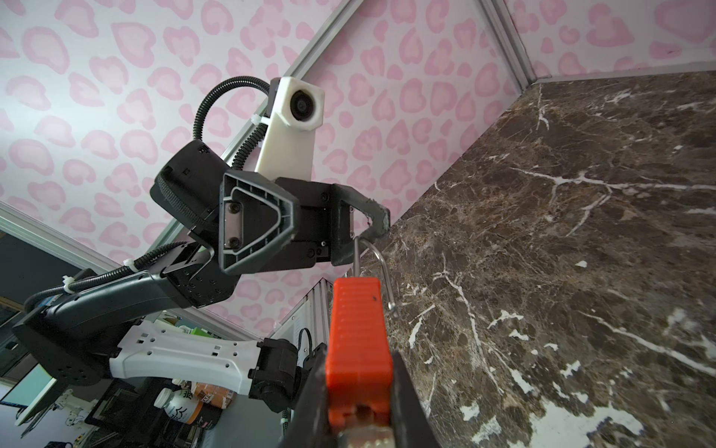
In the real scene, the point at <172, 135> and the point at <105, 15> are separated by 20.7 centimetres, point to point.
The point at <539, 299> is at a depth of 31.4 centimetres.
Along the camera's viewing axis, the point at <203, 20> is 49.1 centimetres out.
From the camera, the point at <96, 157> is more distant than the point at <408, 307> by 8.3 centimetres.
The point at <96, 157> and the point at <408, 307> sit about 71.9 centimetres from each other.
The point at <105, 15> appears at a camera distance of 46.4 centimetres.
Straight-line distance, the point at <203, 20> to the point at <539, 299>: 72.5 centimetres.
